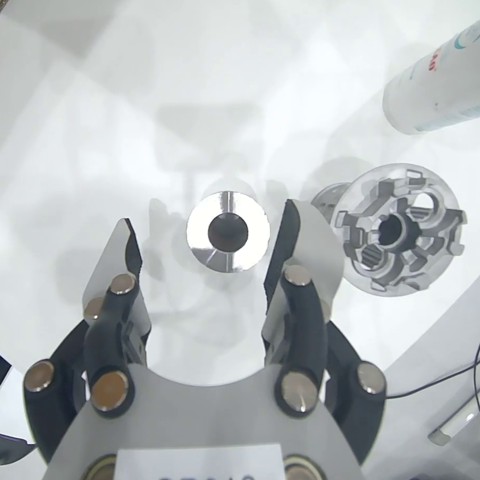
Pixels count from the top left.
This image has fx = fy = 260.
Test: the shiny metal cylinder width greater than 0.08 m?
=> No.
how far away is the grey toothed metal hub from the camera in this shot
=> 0.114 m.
